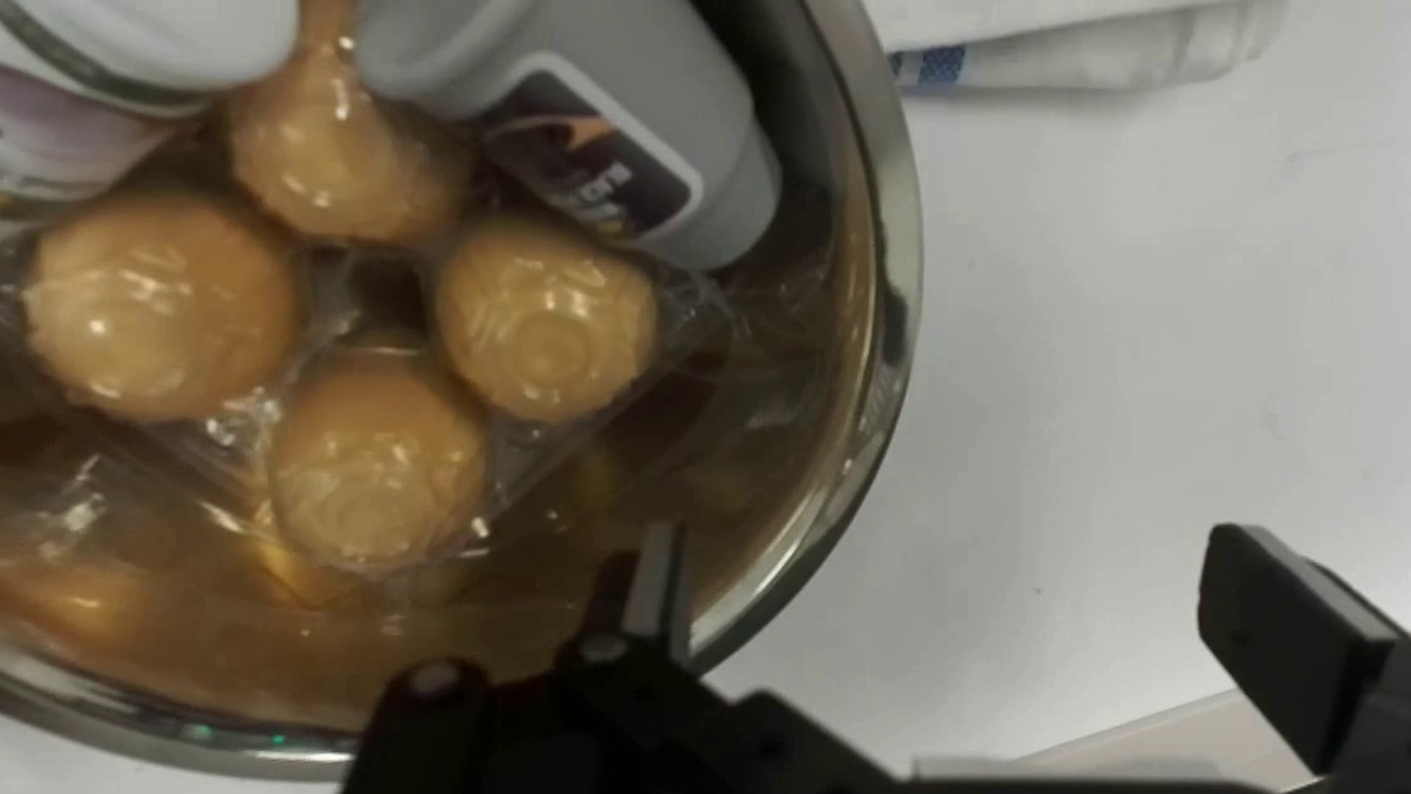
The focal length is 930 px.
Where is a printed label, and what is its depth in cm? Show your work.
Location: (565, 137)
Opposite edges: (508, 93), (670, 221)
Size in the image = sqrt((670 - 508)^2 + (221 - 93)^2) = 206 px
Physical size ≈ 2.9 cm
Distance from the camera = focal length * physical size / size in the image = 930 * 2.9 / 206 = 13.1 cm
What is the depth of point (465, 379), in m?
0.17
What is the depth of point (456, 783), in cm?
9.1
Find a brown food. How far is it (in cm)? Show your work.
Location: (547, 302)
Opposite edges: (440, 273), (643, 371)
Size in the image = sqrt((643 - 440)^2 + (371 - 273)^2) = 225 px
Physical size ≈ 3.7 cm
Distance from the camera = focal length * physical size / size in the image = 930 * 3.7 / 225 = 15.3 cm
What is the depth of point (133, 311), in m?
0.14
